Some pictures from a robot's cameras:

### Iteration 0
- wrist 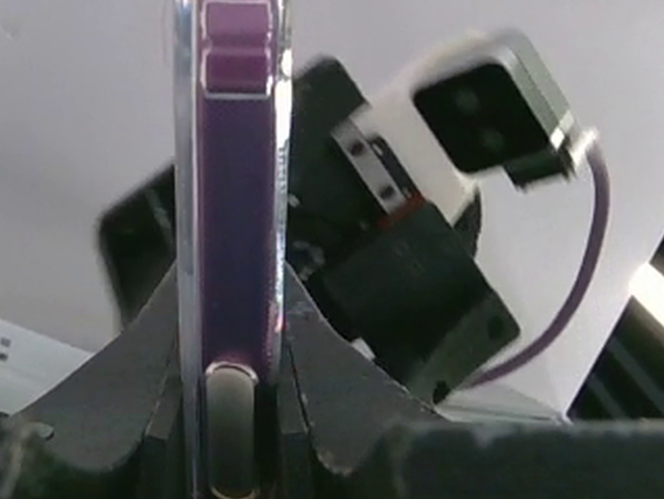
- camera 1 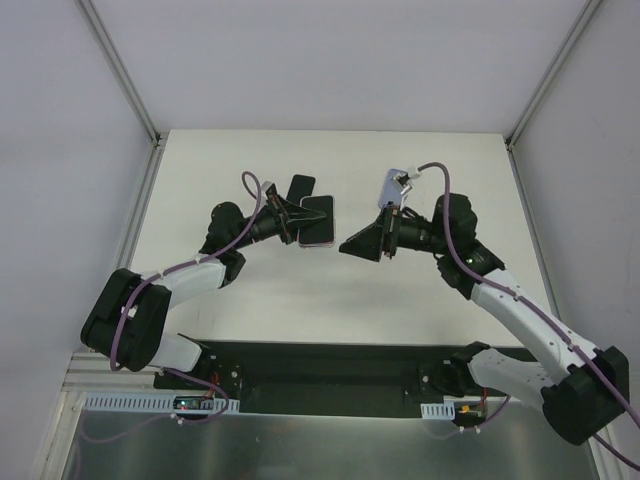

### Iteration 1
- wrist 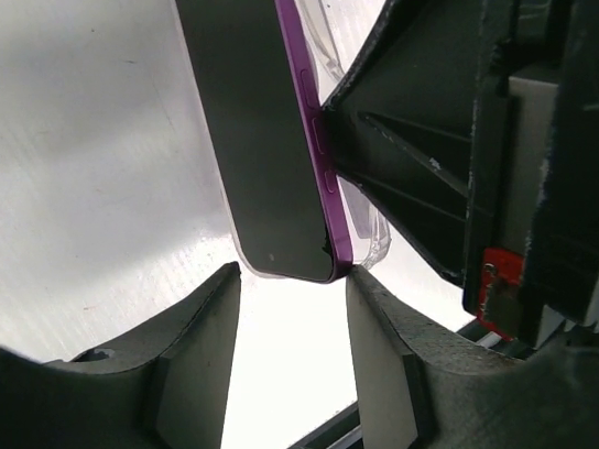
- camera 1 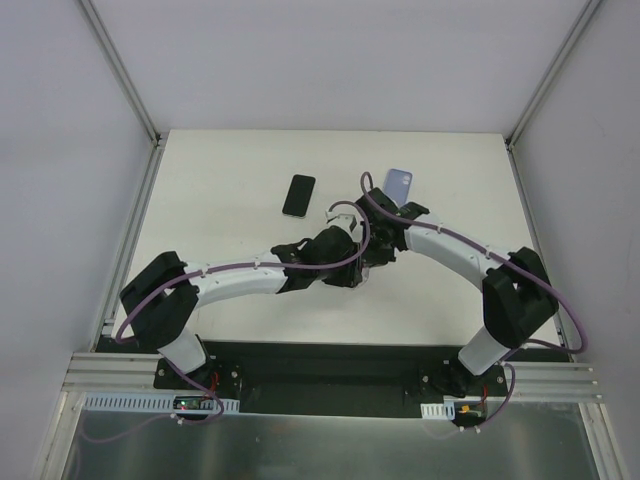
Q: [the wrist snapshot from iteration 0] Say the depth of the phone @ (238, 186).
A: 3.1 inches
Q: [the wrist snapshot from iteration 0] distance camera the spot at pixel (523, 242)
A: 35.8 inches
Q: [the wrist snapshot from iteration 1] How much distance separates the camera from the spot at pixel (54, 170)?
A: 7.1 inches
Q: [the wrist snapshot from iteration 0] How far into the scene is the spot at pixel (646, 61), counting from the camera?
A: 32.8 inches
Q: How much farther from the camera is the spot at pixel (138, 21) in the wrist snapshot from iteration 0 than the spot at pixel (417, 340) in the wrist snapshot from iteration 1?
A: 24.2 inches
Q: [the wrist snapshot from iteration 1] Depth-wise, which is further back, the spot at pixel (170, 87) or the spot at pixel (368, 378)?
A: the spot at pixel (170, 87)
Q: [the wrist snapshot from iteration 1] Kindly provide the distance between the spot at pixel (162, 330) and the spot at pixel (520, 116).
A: 3.1 inches
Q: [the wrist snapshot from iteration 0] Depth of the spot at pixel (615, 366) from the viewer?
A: 120.3 inches
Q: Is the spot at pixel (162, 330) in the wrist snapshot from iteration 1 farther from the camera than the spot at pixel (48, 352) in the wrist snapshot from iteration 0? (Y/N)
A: N
